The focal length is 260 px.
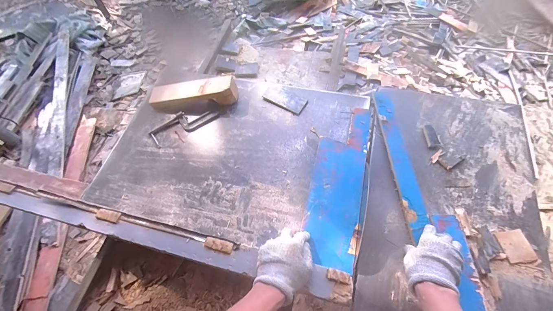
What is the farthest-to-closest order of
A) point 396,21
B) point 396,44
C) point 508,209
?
1. point 396,21
2. point 396,44
3. point 508,209

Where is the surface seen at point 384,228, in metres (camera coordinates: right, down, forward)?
(0.249, 0.169, 0.609)

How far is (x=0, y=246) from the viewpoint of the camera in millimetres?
1316

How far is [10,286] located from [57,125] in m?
0.884

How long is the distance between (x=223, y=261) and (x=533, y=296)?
621 mm

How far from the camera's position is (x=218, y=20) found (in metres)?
2.307

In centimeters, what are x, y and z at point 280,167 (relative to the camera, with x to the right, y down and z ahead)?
(1.0, 3.2, 70.6)

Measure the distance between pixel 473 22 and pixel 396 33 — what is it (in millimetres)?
718

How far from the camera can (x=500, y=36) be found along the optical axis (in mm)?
1754

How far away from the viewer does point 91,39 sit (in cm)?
210.7

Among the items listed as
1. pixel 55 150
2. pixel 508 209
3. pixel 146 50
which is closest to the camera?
pixel 508 209

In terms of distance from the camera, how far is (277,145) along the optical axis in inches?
29.04

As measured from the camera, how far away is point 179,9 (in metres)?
2.392

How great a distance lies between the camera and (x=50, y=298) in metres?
1.182

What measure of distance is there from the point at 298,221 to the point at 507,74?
1.820 metres

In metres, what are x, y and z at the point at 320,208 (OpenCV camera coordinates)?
(0.104, 0.125, 0.625)

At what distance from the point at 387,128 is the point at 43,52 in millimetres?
2383

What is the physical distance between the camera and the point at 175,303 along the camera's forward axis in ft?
2.078

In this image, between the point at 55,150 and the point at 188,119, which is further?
the point at 55,150

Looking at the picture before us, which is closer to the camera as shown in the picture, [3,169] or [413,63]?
[3,169]

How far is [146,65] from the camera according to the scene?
2.163 meters

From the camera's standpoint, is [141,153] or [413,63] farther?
[413,63]

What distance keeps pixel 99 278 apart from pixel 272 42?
5.951 feet
